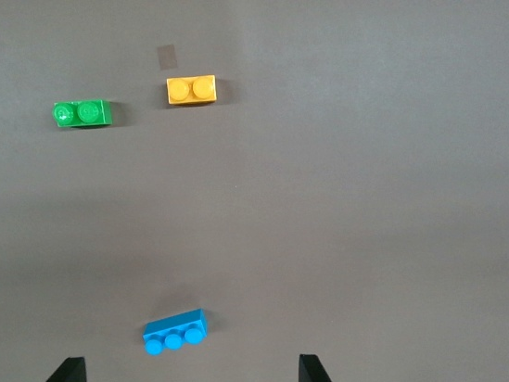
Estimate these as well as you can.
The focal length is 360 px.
- Which of the block located at (173, 331) or the green two-stud brick located at (82, 113) could be slid left, as the camera sees it, without getting any closer to the other?
A: the green two-stud brick B: the block
- A
- Which way should a wrist camera swing, right or left, to re-center its view from the green two-stud brick located at (82, 113) to the block located at (173, 331)?
A: right B: left
- A
- If a printer prints this photo starting from its bottom edge, which of the green two-stud brick located at (82, 113) or the block located at (173, 331) gets printed first?
A: the block B: the green two-stud brick
- A
- Reading the photo row by row from the bottom, which of the block located at (173, 331) or the green two-stud brick located at (82, 113) would you reach first?
A: the block B: the green two-stud brick
- A
